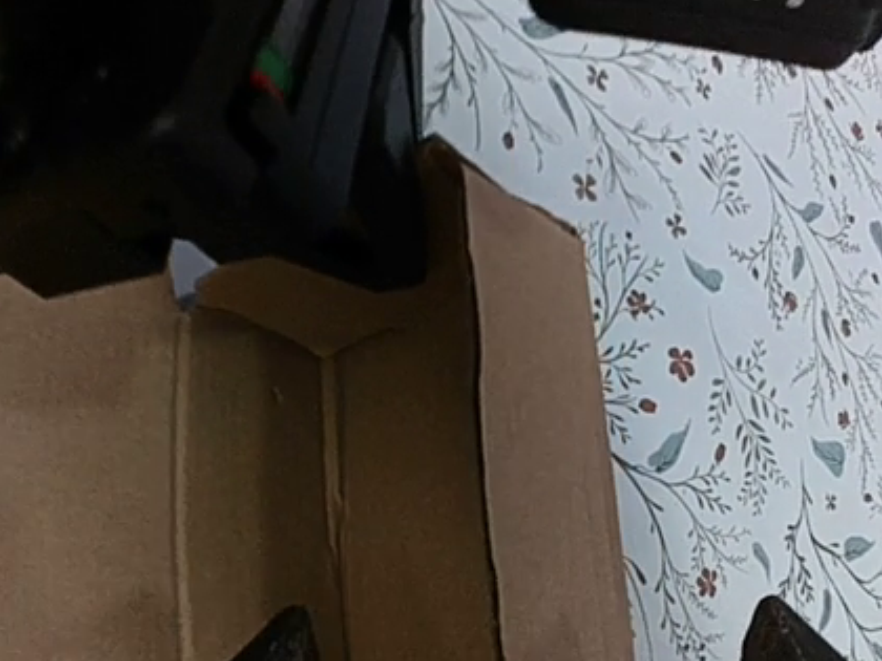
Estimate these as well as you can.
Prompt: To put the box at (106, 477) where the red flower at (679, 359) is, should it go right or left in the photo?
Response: right

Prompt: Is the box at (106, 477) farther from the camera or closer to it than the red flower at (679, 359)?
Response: closer

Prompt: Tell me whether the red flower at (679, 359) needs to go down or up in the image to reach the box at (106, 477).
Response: down

